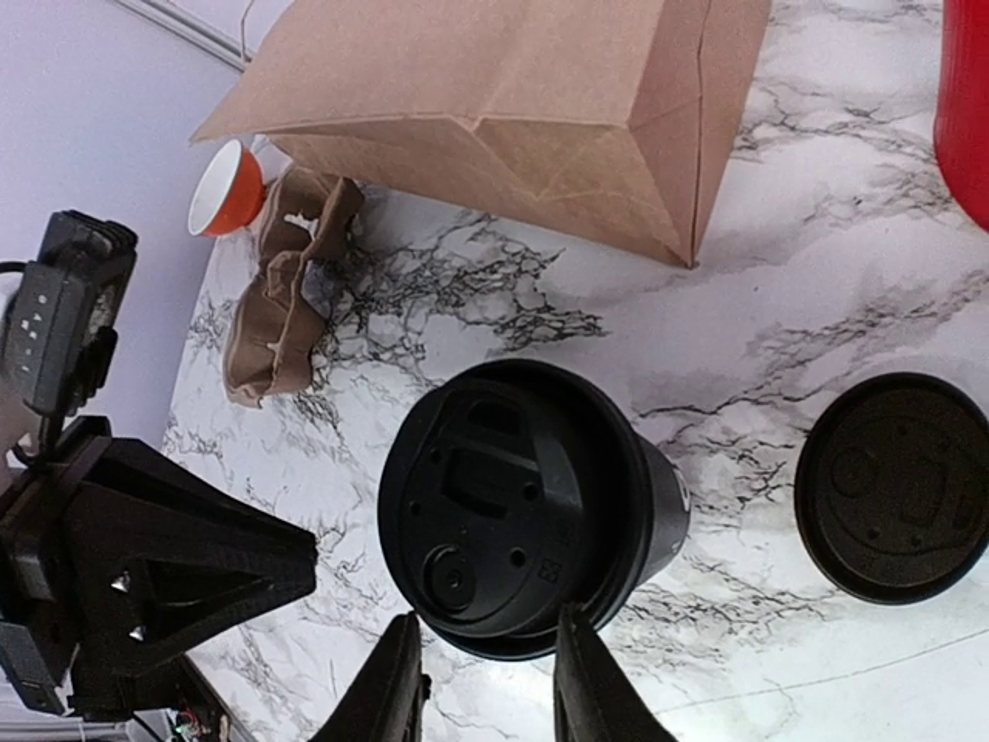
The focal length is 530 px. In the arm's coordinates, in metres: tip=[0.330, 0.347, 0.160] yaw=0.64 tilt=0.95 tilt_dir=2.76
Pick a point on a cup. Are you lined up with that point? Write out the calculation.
Cup: pixel (527, 503)
Going straight down, the gripper lands at: (690, 570)
Offset right in the image ≈ -0.008 m
Offset up in the image ≈ 0.028 m
Image right, in the arm's axes = (cos(yaw), sin(yaw)) = (cos(0.64), sin(0.64)) = (0.802, 0.597)
Image up, in the arm's axes = (-sin(yaw), cos(yaw)) = (-0.597, 0.802)
Move = offset right · image right + offset up · image up = -0.008 · (0.802, 0.597) + 0.028 · (-0.597, 0.802) = (-0.023, 0.018) m
Target = tip + move = (0.330, 0.347) + (-0.023, 0.018) = (0.307, 0.365) m
Length of the move = √((-0.023)² + 0.018²) = 0.029 m
Lined up (within 0.02 m)? 0.029 ≥ 0.02, so no
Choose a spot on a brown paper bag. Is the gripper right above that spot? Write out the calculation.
Brown paper bag: pixel (578, 116)
Going straight down, the gripper lands at: (690, 570)
Offset right in the image ≈ 0.017 m (as if seen from straight overhead; perspective puts the point's pixel left of the landing spot)
Offset up in the image ≈ 0.138 m
Image right, in the arm's axes = (cos(yaw), sin(yaw)) = (cos(0.64), sin(0.64)) = (0.802, 0.597)
Image up, in the arm's axes = (-sin(yaw), cos(yaw)) = (-0.597, 0.802)
Move = offset right · image right + offset up · image up = 0.017 · (0.802, 0.597) + 0.138 · (-0.597, 0.802) = (-0.069, 0.121) m
Target = tip + move = (0.330, 0.347) + (-0.069, 0.121) = (0.261, 0.468) m
Length of the move = √((-0.069)² + 0.121²) = 0.139 m
Lined up (within 0.02 m)? 0.139 ≥ 0.02, so no
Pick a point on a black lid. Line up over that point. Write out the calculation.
Black lid: pixel (890, 498)
Going straight down, the gripper lands at: (690, 570)
Offset right in the image ≈ 0.088 m
Offset up in the image ≈ 0.019 m
Image right, in the arm's axes = (cos(yaw), sin(yaw)) = (cos(0.64), sin(0.64)) = (0.802, 0.597)
Image up, in the arm's axes = (-sin(yaw), cos(yaw)) = (-0.597, 0.802)
Move = offset right · image right + offset up · image up = 0.088 · (0.802, 0.597) + 0.019 · (-0.597, 0.802) = (0.059, 0.068) m
Target = tip + move = (0.330, 0.347) + (0.059, 0.068) = (0.389, 0.415) m
Length of the move = √(0.059² + 0.068²) = 0.090 m
Already lined up (within 0.02 m)? 0.090 ≥ 0.02, so no
